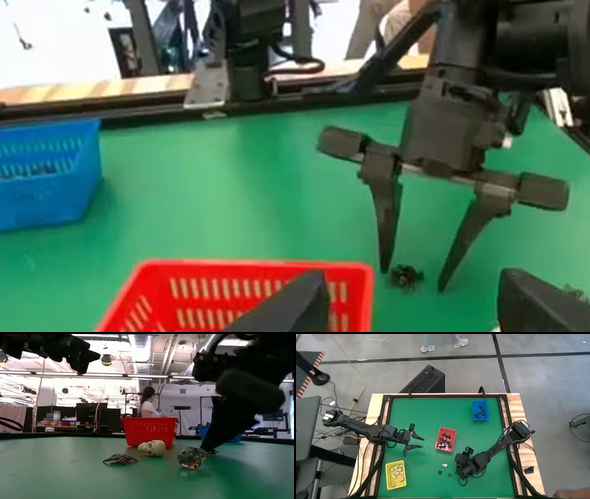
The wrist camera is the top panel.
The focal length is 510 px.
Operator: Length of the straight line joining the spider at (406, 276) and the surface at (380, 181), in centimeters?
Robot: approx. 7.9 centimeters
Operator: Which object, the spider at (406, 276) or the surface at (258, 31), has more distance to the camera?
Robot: the surface at (258, 31)
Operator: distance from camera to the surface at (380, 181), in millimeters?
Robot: approx. 361 millimeters
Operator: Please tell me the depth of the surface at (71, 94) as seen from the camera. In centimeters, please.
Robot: approx. 76.1 centimeters
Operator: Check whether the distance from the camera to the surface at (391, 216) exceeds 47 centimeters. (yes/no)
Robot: no
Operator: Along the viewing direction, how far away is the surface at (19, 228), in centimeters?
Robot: approx. 49.5 centimeters
